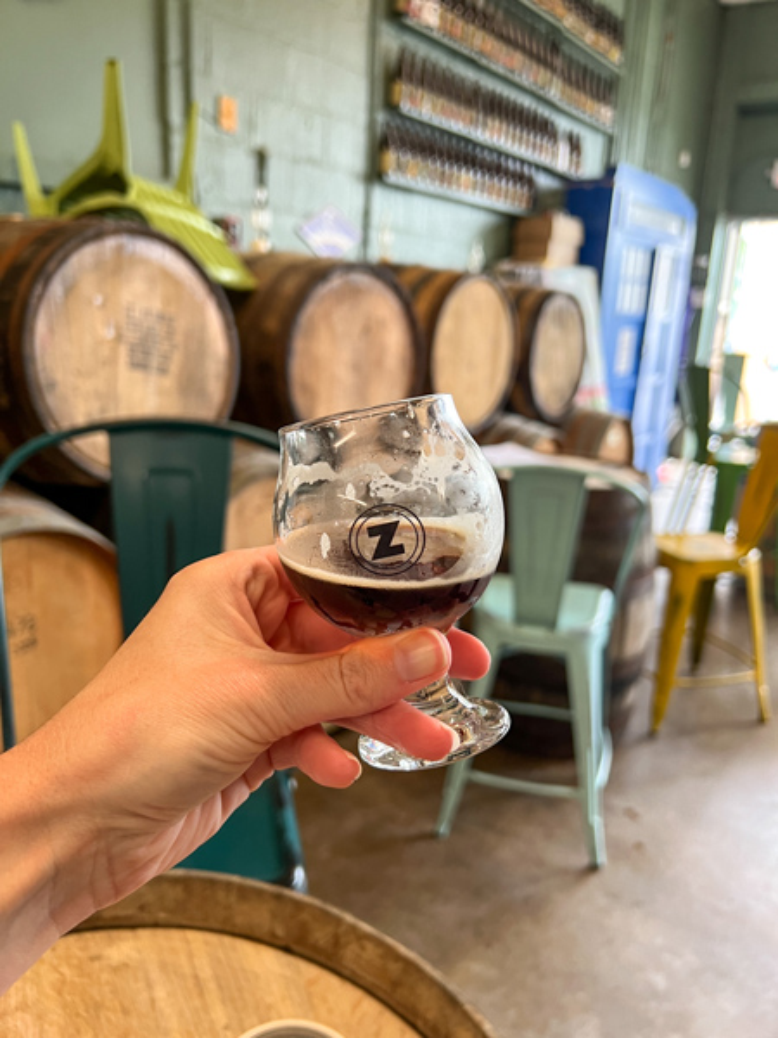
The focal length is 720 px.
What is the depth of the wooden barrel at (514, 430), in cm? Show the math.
Edge pixels: (478, 434), (561, 445)
Physical size ~ 35.4 cm
Apparent size = sqrt((561 - 478)**2 + (445 - 434)**2) = 84 px
Distance = focal length * physical size / apparent size = 720 * 35.4 / 84 = 303.4 cm
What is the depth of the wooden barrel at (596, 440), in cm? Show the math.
Edge pixels: (562, 428), (632, 443)
Physical size ~ 35.0 cm
Apparent size = sqrt((632 - 562)**2 + (443 - 428)**2) = 72 px
Distance = focal length * physical size / apparent size = 720 * 35.0 / 72 = 350.0 cm
